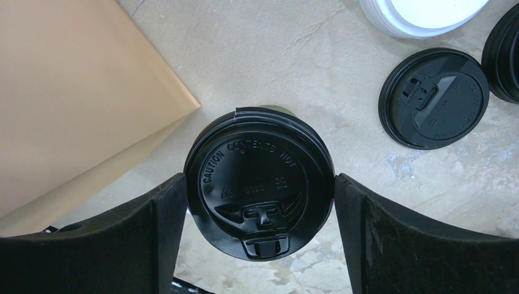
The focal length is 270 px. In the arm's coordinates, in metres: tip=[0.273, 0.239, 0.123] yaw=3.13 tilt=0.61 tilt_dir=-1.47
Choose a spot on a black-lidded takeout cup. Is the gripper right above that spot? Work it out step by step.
Black-lidded takeout cup: pixel (257, 165)
Where the gripper would land: (261, 178)
Gap right in the picture ≈ 0.000 m
Gap up in the picture ≈ 0.013 m
Picture right, in the arm's axes = (cos(yaw), sin(yaw)) = (cos(3.13), sin(3.13)) = (-1.000, 0.012)
Picture up, in the arm's axes = (-sin(yaw), cos(yaw)) = (-0.012, -1.000)
Move = gap right × picture right + gap up × picture up = 0.000 × (-1.000, 0.012) + 0.013 × (-0.012, -1.000) = (0.000, -0.013) m
New position = tip + move = (0.273, 0.239) + (0.000, -0.013) = (0.273, 0.226) m
Distance to move = √(0.000² + (-0.013)²) = 0.013 m
Lined up (within 0.02 m)? 0.013 < 0.02, so yes
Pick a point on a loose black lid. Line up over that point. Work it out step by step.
Loose black lid: pixel (433, 98)
Where the gripper would land: (261, 178)
Gap right in the picture ≈ 0.139 m
Gap up in the picture ≈ 0.037 m
Picture right, in the arm's axes = (cos(yaw), sin(yaw)) = (cos(3.13), sin(3.13)) = (-1.000, 0.012)
Picture up, in the arm's axes = (-sin(yaw), cos(yaw)) = (-0.012, -1.000)
Move = gap right × picture right + gap up × picture up = 0.139 × (-1.000, 0.012) + 0.037 × (-0.012, -1.000) = (-0.139, -0.035) m
New position = tip + move = (0.273, 0.239) + (-0.139, -0.035) = (0.134, 0.204) m
Distance to move = √((-0.139)² + (-0.035)²) = 0.143 m
Already lined up (within 0.02 m)? 0.143 ≥ 0.02, so no
